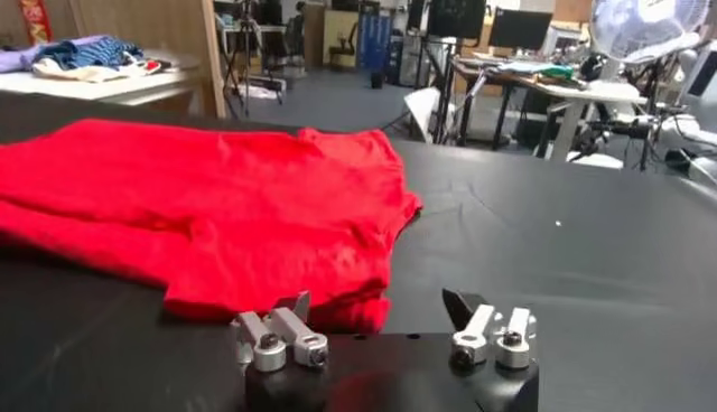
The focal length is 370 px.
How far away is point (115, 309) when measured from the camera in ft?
0.80

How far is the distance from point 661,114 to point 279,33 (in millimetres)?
5741

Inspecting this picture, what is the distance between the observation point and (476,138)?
3.46m

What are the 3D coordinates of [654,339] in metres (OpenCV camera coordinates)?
(0.207, 0.090, 0.256)

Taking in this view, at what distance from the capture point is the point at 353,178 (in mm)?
439

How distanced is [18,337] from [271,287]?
15.0 centimetres

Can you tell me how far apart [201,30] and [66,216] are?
90.8 centimetres

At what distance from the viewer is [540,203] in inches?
17.53

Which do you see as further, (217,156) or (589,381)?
(217,156)

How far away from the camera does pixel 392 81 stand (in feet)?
20.66

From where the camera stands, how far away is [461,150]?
0.60 m

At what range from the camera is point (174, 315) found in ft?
0.80

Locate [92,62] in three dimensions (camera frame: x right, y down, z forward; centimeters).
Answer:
(-67.9, -37.9, 92.2)

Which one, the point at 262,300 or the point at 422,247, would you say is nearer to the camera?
the point at 262,300

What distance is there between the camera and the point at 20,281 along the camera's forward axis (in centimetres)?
26.1

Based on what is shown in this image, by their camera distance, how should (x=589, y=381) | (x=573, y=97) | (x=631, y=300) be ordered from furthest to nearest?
(x=573, y=97) > (x=631, y=300) > (x=589, y=381)

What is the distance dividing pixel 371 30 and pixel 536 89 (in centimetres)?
652.2

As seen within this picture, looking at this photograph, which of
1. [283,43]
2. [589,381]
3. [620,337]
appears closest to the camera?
[589,381]

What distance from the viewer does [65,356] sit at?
210mm

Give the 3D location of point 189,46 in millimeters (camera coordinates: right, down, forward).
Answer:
(-667, -646, 1428)

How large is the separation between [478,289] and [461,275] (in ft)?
0.06

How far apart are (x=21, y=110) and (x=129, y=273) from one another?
569 mm

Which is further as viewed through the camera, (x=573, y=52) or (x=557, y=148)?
(x=573, y=52)
